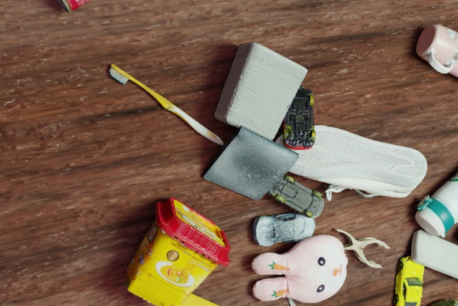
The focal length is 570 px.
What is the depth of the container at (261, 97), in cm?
82.0
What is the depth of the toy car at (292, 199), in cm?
88.6
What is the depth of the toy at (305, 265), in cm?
90.5
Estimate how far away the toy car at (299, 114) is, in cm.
86.3
